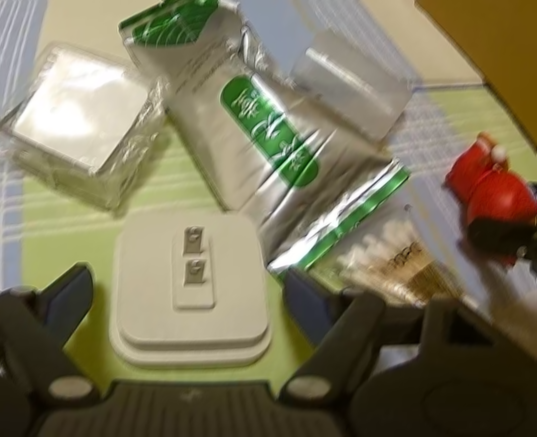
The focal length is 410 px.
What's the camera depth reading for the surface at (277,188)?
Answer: The depth is 19.0 centimetres.
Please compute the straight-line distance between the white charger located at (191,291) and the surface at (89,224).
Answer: Roughly 7.2 centimetres.
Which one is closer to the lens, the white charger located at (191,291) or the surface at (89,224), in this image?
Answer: The white charger located at (191,291), it seems.
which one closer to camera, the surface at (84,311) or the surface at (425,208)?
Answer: It looks like the surface at (84,311) is nearer.
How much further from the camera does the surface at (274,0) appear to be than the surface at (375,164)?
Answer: Around 12.1 centimetres, I think.
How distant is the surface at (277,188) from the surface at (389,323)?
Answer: About 10.4 centimetres.
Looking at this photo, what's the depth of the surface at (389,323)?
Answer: Estimated at 9.7 centimetres.
